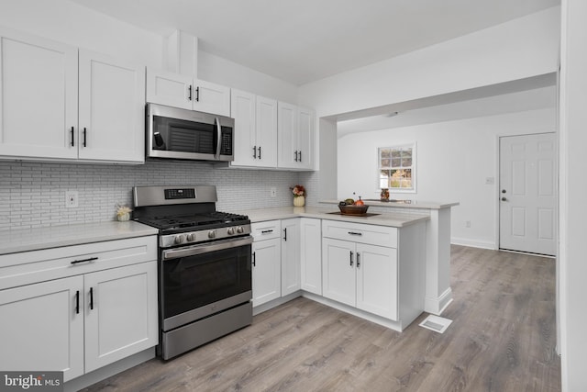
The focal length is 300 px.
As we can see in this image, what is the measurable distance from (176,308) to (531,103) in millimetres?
5441

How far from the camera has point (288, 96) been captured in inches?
155

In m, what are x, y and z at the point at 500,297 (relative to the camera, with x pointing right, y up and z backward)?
(2.18, -1.08, -3.13)

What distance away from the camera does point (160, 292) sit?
6.68 feet

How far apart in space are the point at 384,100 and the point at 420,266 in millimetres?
1749

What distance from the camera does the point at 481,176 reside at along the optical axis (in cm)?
544

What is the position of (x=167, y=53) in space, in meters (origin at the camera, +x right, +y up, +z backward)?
(-1.16, 1.31, -2.73)

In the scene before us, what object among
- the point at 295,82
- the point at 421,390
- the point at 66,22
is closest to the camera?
the point at 421,390

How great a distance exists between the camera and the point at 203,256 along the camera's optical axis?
2199mm

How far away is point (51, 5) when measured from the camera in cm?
213

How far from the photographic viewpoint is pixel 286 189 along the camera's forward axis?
12.9 feet

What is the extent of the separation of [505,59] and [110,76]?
3079 mm

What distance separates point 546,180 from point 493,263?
1721 millimetres

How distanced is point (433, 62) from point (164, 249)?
2.88m

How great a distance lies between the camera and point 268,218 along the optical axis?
2758mm

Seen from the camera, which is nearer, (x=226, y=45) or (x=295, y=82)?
(x=226, y=45)

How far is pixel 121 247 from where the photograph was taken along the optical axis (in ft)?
6.14

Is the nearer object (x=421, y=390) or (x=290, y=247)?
(x=421, y=390)

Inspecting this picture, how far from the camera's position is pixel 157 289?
2045 mm

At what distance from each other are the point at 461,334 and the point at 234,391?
184 cm

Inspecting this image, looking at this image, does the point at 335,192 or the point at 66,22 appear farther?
the point at 335,192

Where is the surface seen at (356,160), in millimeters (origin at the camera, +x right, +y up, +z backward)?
(1582, 900, -7465)

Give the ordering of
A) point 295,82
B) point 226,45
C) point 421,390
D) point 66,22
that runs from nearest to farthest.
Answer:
point 421,390
point 66,22
point 226,45
point 295,82
